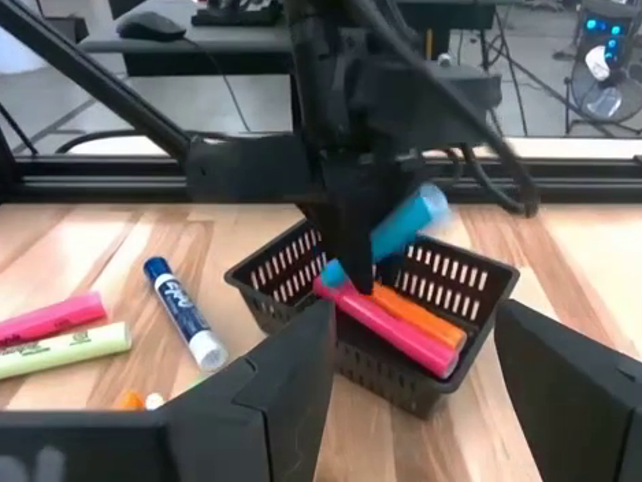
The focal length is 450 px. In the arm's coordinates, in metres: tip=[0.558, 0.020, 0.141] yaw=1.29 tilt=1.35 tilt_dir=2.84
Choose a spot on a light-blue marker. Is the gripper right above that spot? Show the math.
Light-blue marker: at (423, 208)
Going straight down, the gripper lands: below the picture
Offset right in the picture: about 0.022 m
Offset up in the picture: about 0.137 m
Picture right, in the arm's axes = (cos(yaw), sin(yaw)) = (cos(1.29), sin(1.29)) = (0.277, 0.961)
Picture up, in the arm's axes = (-sin(yaw), cos(yaw)) = (-0.961, 0.277)
Move = offset right * picture right + offset up * picture up = 0.022 * (0.277, 0.961) + 0.137 * (-0.961, 0.277) = (-0.126, 0.059) m
Target = tip + move = (0.558, 0.020) + (-0.126, 0.059) = (0.432, 0.079) m
Distance to move = sqrt((-0.126)^2 + 0.059^2) = 0.139 m
Lined up (within 0.02 m)? 0.139 >= 0.02, so no
